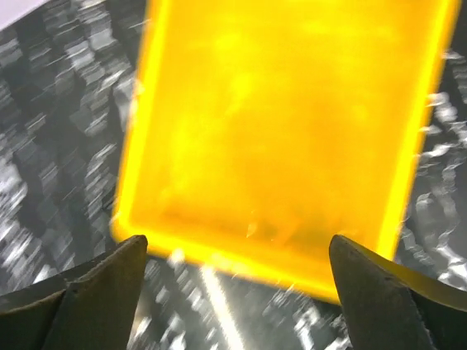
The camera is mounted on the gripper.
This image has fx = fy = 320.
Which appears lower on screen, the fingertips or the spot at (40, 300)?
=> the spot at (40, 300)
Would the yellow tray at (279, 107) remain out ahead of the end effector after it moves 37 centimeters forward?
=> nope
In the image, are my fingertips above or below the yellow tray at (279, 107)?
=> below
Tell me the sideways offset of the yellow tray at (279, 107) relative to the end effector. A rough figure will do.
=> right 4 centimeters
